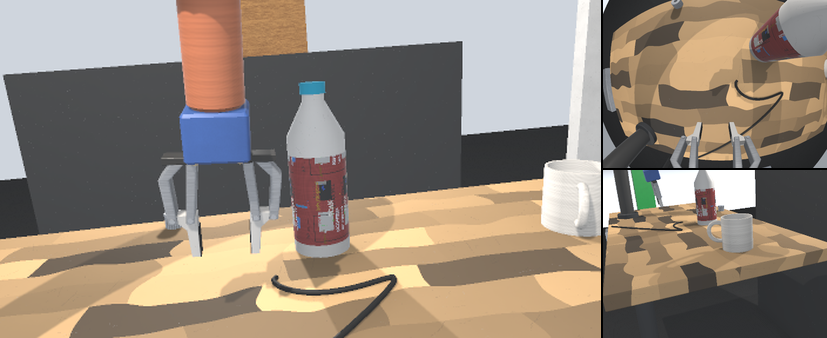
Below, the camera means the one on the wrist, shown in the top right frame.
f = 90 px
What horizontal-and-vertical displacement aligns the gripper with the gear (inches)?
Left by 3.7 inches / up by 9.7 inches.

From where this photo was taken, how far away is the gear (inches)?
6.3 inches.

